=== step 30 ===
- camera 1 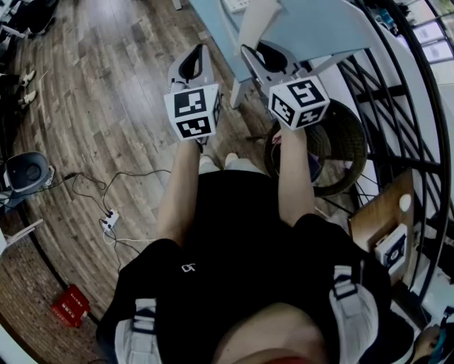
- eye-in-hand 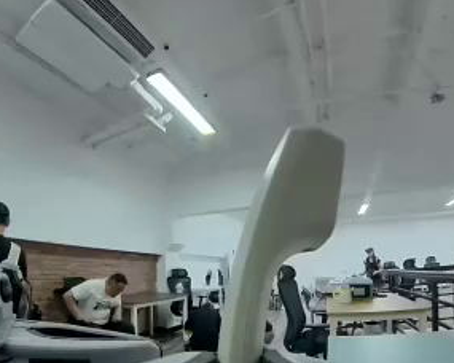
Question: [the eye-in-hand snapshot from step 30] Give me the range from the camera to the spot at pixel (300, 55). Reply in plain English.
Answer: Seen from the camera, the spot at pixel (300, 55) lies at a depth of 2.76 meters.

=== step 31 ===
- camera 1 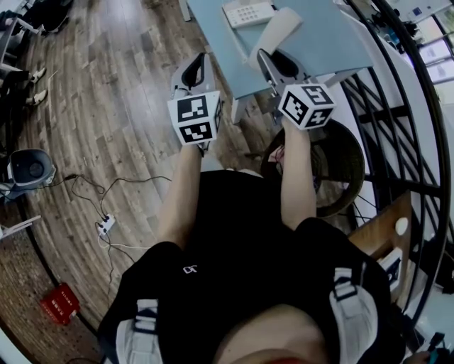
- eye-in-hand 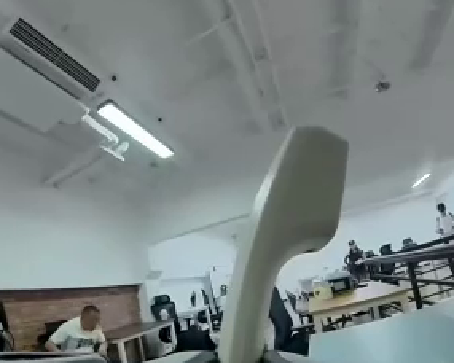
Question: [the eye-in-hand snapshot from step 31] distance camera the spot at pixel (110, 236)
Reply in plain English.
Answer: From the lens, the spot at pixel (110, 236) is about 3.76 meters away.

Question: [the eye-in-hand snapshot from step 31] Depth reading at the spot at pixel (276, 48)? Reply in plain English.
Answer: Along the camera's viewing axis, the spot at pixel (276, 48) is 2.88 meters out.

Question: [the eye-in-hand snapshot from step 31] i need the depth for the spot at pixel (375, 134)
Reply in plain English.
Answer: The estimated depth of the spot at pixel (375, 134) from the camera is 3.63 meters.

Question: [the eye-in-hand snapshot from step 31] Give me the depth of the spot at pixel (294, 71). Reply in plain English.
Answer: The distance from the camera to the spot at pixel (294, 71) is 3.24 meters.

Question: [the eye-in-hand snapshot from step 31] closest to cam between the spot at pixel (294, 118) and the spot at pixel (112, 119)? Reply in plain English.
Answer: Looking at the spot at pixel (294, 118) and the spot at pixel (112, 119), what sits nearer the lens is the spot at pixel (112, 119).

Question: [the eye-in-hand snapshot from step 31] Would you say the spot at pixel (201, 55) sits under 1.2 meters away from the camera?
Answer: No

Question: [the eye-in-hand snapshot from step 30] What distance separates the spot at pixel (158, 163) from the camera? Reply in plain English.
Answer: Along the camera's viewing axis, the spot at pixel (158, 163) is 4.64 meters out.

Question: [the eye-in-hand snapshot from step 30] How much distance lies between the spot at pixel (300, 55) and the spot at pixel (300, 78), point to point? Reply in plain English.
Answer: The straight-line distance between the spot at pixel (300, 55) and the spot at pixel (300, 78) is 0.40 meters.

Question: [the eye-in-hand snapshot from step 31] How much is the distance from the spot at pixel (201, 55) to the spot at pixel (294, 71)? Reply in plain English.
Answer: A straight line from the spot at pixel (201, 55) to the spot at pixel (294, 71) would be 1.31 meters long.

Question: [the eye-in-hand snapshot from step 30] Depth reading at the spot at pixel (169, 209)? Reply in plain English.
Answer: Seen from the camera, the spot at pixel (169, 209) lies at a depth of 4.65 meters.

